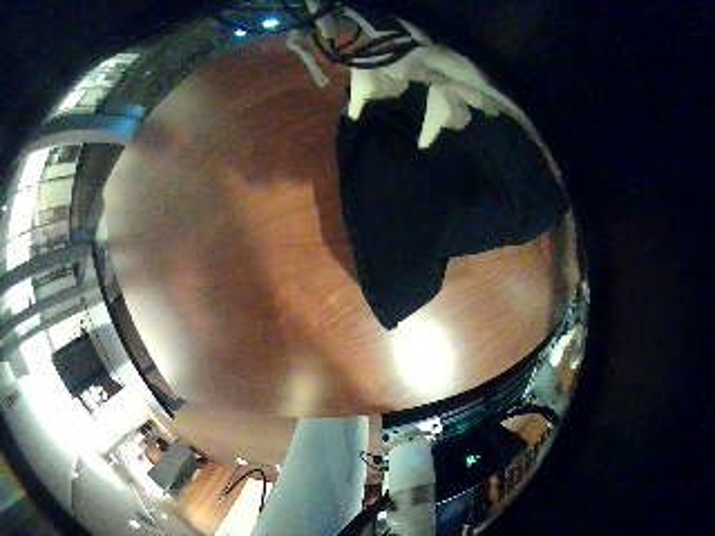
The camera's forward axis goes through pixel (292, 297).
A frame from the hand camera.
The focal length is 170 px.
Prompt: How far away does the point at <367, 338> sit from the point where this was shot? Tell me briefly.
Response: 0.151 m from the camera.

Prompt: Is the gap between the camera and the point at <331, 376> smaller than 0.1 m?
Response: No

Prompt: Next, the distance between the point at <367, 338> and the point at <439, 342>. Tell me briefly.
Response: Approximately 0.077 m.

